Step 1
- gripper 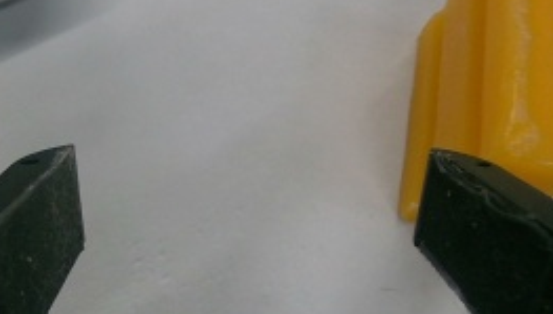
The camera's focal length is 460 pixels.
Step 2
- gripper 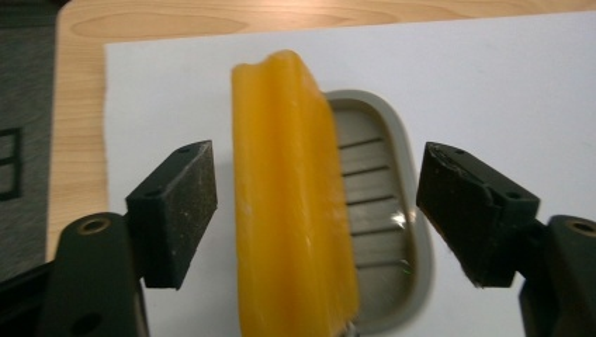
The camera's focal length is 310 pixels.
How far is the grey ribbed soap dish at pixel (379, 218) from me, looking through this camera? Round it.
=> Estimated at 17 cm.
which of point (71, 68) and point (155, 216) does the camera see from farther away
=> I think point (71, 68).
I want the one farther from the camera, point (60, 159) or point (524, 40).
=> It would be point (524, 40).
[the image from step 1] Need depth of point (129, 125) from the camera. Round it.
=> It's roughly 19 cm from the lens.
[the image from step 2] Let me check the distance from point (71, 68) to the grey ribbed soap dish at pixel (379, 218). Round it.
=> Around 24 cm, point to point.
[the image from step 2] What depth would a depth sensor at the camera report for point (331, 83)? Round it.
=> Somewhere near 23 cm.
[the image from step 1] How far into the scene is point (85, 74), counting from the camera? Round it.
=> 20 cm or so.
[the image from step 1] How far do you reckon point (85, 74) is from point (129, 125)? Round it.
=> I get 3 cm.
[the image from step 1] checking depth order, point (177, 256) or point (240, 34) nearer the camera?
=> It looks like point (177, 256) is nearer.
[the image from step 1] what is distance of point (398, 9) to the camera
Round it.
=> Its depth is about 25 cm.
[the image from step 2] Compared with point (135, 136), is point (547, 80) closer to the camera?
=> No
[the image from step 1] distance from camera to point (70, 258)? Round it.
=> It's 9 cm away.
